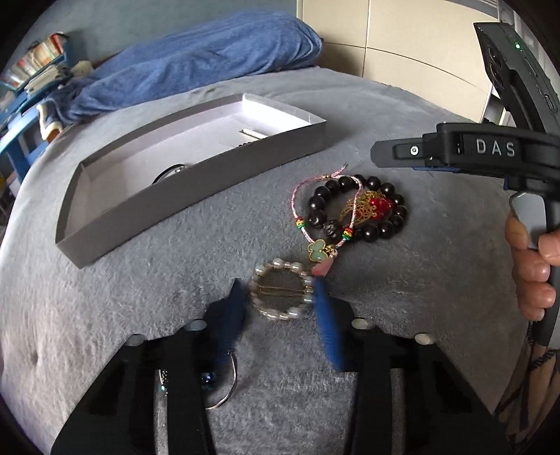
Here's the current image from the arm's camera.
Q1. How far into the scene is the surface at column 371, row 295, counting from the camera?
A1. 5 inches

Q2. Estimate the distance between the camera and the surface at column 307, row 146.
A2. 9 inches

Q3. Is the surface at column 370, row 197 further away from the camera than the surface at column 389, row 296? (Y/N)
A3. Y

Q4. What distance separates the surface at column 215, row 346 from the camera?
A4. 3 inches

Q5. Less than 10 inches between the lens and the surface at column 406, row 112? (Y/N)
A5. N

Q6. Could you estimate how far the surface at column 207, row 347 is from the camera?
A6. 3 inches

